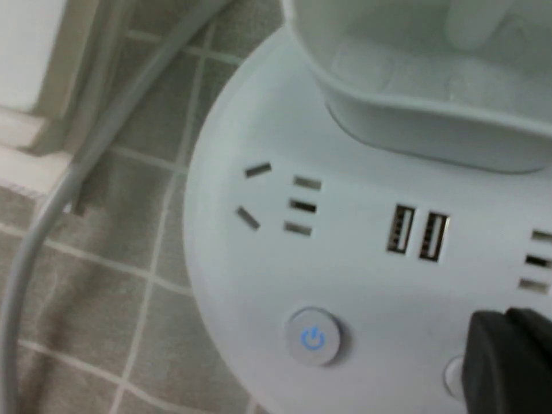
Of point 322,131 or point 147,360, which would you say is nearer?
point 322,131

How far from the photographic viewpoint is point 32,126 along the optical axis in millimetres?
153

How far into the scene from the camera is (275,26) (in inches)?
6.51

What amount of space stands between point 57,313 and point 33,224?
0.036 m

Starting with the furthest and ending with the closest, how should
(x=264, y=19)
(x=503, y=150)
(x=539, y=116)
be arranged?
(x=264, y=19), (x=539, y=116), (x=503, y=150)

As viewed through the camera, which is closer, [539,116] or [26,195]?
[539,116]

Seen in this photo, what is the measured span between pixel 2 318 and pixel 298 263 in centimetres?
10.5

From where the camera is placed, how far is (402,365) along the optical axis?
13.4cm

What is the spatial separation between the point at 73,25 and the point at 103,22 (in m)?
0.017

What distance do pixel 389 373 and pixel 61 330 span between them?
11.6 centimetres

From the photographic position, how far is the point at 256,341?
0.143m

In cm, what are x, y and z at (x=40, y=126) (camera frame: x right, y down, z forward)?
(-6.6, -2.2, 15.3)

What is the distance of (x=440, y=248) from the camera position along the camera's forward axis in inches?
5.15

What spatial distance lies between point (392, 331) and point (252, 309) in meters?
0.038

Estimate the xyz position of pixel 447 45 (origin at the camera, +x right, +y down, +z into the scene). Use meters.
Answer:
(0.043, -0.041, 0.130)

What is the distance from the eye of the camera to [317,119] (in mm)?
136

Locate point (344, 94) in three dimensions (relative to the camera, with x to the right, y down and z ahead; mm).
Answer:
(11, -18, 84)

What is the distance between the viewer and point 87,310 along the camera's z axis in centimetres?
18.4

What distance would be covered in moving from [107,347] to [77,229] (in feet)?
0.136

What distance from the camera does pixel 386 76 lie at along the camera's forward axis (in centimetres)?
13.3

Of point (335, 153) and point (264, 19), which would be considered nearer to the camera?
point (335, 153)

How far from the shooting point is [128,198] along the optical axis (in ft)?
0.589

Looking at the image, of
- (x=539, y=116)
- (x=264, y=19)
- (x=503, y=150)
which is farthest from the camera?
(x=264, y=19)
